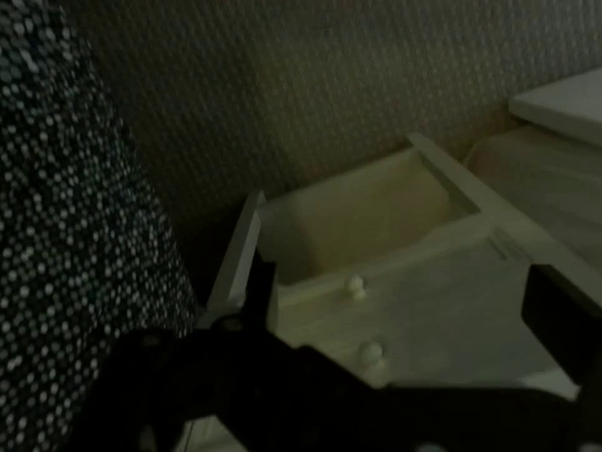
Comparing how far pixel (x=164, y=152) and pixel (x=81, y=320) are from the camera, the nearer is pixel (x=81, y=320).
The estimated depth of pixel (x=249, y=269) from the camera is 25 inches.
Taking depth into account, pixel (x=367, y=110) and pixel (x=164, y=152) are 15 inches apart.
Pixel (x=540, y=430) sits 3 inches from the camera.
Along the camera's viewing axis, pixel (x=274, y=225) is 32 inches out.
